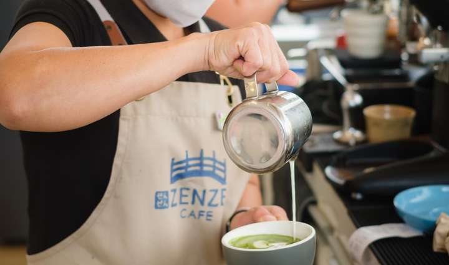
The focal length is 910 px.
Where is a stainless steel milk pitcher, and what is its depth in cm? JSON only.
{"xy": [265, 128], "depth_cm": 90.5}
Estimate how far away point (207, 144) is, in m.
1.13
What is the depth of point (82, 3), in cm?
104.2
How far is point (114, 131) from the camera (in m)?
1.07
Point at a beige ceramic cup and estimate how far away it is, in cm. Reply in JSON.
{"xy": [388, 122], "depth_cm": 147.9}
